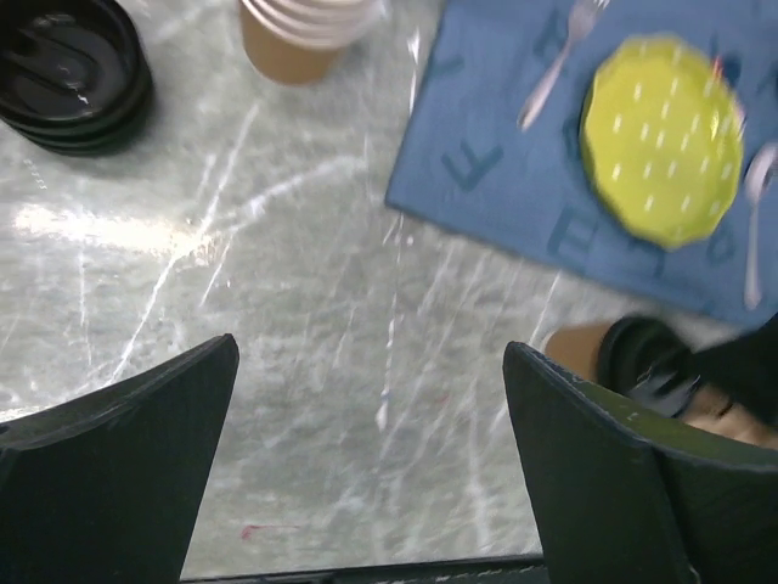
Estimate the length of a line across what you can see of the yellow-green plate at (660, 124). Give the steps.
True span ≈ 20.1 cm
Edges: (661, 37), (661, 245)
Span in the image = 245 − 37 = 208 px
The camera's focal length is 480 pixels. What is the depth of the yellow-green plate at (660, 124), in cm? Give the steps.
Depth = focal length × true span / span in the image = 480 × 20.1 / 208 = 46.4 cm
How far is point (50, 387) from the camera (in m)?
0.300
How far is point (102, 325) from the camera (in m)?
0.310
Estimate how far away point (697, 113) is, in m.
0.482
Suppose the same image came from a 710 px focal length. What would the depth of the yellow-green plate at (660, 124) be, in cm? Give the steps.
Depth = focal length × true span / span in the image = 710 × 20.1 / 208 = 68.6 cm
